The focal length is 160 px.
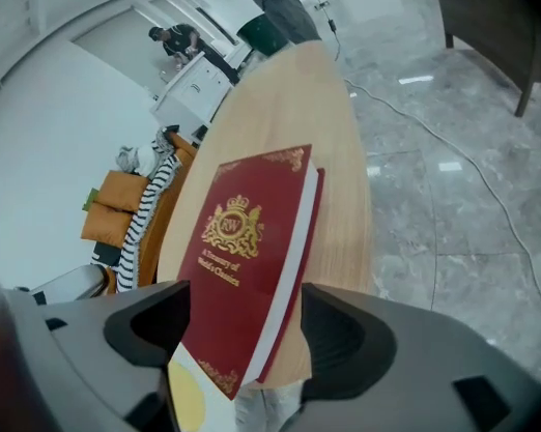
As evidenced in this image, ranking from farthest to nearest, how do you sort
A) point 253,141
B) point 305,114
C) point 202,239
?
point 253,141, point 305,114, point 202,239

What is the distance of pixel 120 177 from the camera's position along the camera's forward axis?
108.7 centimetres

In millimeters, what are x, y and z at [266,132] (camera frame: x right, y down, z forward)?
(-4, -177, 305)

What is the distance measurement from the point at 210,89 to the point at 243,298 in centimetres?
233.8

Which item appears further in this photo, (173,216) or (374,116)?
(374,116)

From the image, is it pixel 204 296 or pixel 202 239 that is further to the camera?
pixel 202 239

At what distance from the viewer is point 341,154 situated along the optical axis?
0.19 meters

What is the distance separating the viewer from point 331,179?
18.6 cm

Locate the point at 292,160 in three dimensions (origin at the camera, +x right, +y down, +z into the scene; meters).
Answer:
(0.026, -0.063, 0.171)

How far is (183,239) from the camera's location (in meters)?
0.35

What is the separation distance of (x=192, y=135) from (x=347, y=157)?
2.25 m

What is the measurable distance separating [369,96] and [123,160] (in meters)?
2.08

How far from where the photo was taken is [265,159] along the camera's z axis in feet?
0.64

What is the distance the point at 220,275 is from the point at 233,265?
0.02 m

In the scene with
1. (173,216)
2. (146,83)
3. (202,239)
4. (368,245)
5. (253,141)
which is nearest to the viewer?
(368,245)

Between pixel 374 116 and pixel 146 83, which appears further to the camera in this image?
pixel 146 83

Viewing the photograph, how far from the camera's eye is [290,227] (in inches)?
5.73

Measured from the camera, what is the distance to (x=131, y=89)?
1080 millimetres

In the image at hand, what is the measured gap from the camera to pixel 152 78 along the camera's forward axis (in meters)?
1.27

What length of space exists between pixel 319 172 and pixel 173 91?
1.92 meters

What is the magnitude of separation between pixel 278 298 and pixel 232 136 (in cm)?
40.6

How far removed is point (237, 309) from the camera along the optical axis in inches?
5.56

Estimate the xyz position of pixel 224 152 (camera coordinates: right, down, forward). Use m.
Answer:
(-0.121, -0.169, 0.384)
